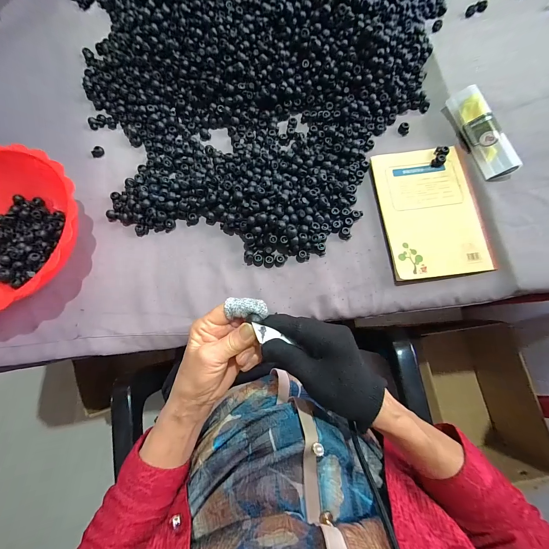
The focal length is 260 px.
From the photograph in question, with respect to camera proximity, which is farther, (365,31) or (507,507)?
(365,31)

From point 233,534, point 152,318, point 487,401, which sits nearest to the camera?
point 233,534

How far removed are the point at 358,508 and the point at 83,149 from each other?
636mm

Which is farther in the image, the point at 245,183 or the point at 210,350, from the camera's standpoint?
the point at 245,183

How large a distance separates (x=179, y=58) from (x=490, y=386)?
1.088 metres

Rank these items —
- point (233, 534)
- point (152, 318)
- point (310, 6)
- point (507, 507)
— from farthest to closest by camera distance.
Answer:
point (310, 6)
point (152, 318)
point (507, 507)
point (233, 534)

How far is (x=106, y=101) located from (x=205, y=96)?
185 mm

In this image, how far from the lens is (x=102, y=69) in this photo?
474mm

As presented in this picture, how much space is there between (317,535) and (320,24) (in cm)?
63.6

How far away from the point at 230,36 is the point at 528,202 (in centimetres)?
53.9

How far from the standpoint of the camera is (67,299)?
0.397 m

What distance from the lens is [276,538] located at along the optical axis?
0.197 m

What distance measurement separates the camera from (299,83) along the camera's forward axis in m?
0.442

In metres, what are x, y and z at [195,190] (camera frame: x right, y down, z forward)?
(-0.122, -0.128, 0.406)

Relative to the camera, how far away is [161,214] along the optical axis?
1.335ft

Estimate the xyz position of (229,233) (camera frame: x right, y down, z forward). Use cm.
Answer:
(-7.1, -6.5, 41.4)

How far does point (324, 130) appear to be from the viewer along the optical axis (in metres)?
0.447

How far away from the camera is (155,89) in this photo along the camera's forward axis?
1.521ft

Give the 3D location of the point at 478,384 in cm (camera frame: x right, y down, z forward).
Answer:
(62.0, 33.6, 80.3)

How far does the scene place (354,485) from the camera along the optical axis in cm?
26.0

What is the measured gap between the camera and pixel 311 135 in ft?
1.474

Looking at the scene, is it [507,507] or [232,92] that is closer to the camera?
[507,507]

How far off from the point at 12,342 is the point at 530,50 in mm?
996
